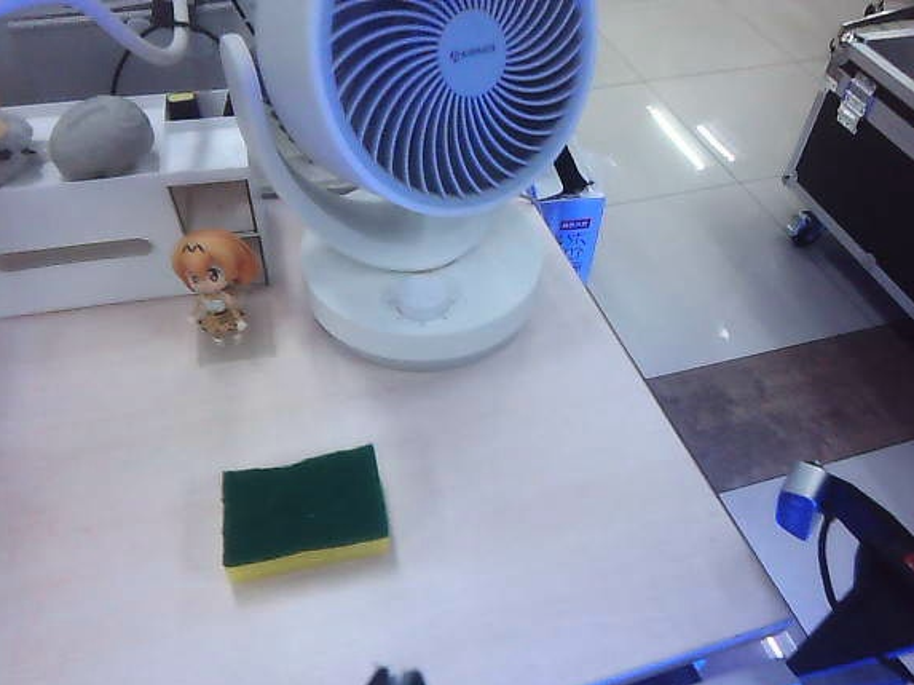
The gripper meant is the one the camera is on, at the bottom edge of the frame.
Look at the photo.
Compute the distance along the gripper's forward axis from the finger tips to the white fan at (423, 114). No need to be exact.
Close to 0.39m.

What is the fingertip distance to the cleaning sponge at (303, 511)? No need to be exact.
My estimate: 0.39m.

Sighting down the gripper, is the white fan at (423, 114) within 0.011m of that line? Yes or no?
no

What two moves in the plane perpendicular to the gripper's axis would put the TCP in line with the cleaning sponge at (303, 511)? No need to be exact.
Move the gripper 0.10m left and 0.22m down.

